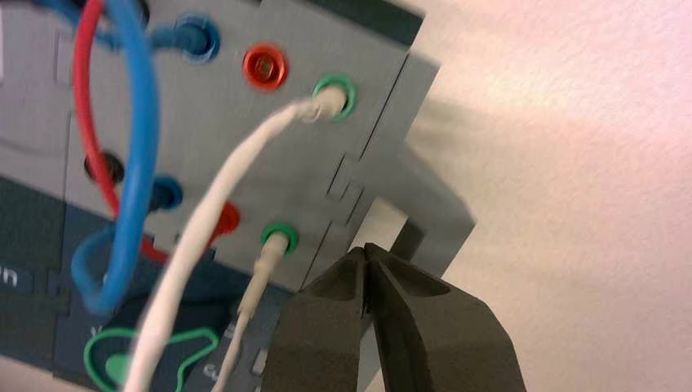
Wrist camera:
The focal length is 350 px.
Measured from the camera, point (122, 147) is 0.12 meters away.
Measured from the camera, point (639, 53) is 0.16 meters away.
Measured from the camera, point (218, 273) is 0.14 meters away.
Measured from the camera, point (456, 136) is 0.19 meters away.
